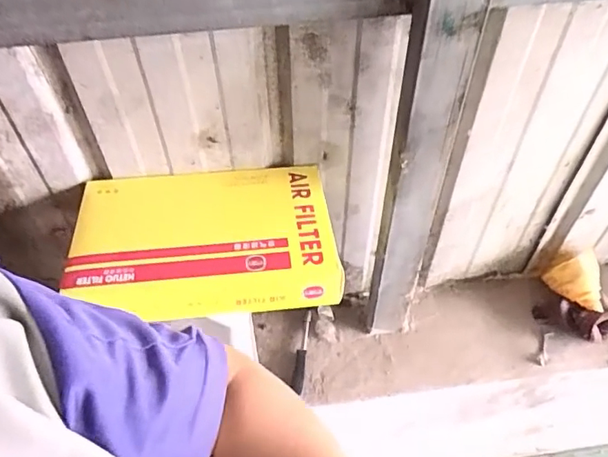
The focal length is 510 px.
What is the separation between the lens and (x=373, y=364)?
82.1 centimetres

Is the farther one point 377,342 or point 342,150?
point 377,342

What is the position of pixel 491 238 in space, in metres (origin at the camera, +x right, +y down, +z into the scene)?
(0.305, 0.016, 0.833)

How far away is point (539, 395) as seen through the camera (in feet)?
2.917

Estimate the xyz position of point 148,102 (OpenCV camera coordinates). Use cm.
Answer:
(-16.9, -13.7, 55.7)

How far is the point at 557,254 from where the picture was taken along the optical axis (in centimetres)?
86.5

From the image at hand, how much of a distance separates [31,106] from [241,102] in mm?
216

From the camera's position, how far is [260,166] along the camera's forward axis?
640mm

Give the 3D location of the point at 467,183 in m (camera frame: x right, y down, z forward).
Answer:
(0.227, -0.062, 0.715)

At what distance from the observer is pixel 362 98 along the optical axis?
0.580m

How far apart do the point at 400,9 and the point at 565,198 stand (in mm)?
452

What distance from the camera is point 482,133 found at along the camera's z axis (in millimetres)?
641

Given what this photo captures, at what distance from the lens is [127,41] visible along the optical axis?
0.492 meters

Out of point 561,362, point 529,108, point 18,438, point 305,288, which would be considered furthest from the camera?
point 561,362

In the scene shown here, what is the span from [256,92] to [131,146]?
6.48 inches

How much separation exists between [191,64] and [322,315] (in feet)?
1.611

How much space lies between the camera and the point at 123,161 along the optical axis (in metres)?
0.612

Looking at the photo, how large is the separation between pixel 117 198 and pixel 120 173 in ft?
0.101

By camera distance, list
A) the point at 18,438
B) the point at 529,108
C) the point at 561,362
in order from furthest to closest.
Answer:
1. the point at 561,362
2. the point at 529,108
3. the point at 18,438

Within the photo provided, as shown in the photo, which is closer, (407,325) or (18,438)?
(18,438)

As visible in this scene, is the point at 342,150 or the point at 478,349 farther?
the point at 478,349

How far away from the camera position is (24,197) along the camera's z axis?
629 millimetres

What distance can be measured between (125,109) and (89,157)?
0.091m
